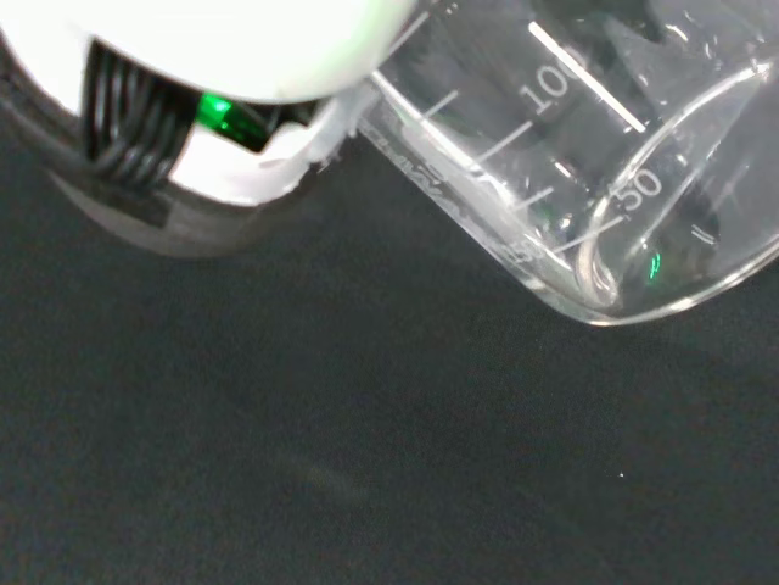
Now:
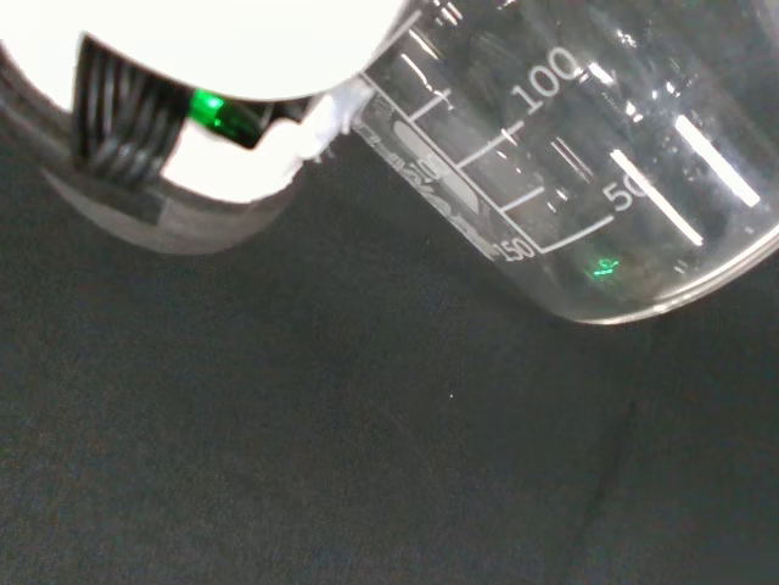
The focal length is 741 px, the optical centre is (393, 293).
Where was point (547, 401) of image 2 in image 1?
[758, 474]
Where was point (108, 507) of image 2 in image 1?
out of view
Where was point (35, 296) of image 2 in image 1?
[143, 402]
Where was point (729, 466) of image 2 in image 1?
out of view
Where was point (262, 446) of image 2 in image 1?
[392, 551]
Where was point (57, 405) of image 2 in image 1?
[168, 514]
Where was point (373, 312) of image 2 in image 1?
[500, 382]
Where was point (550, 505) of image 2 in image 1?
out of view
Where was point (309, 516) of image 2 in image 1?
out of view
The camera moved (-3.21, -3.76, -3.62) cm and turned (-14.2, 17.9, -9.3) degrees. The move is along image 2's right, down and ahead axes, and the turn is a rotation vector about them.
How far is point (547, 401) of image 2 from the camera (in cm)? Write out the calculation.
Same point in image 1: (758, 474)
Lens distortion: small
Corrected for the turn = (758, 474) rotated by (14.2, -17.9, 9.3) degrees = (479, 311)
Parallax in y = 311 - 401 = -90 px
Pixels from centre = 311 - 293 = 18 px
Depth = (focal length * move down - pixels from centre * move ahead) / parallax = (741 * (-3.76) - 18 * (-3.62)) / (-90) = (-2786.16 - (-65.16)) / (-90) = -2721 / (-90) = 30.2 cm
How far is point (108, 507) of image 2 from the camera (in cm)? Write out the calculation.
Same point in image 1: out of view, so can't triangulate
Estimated depth ≈ 23.4 cm
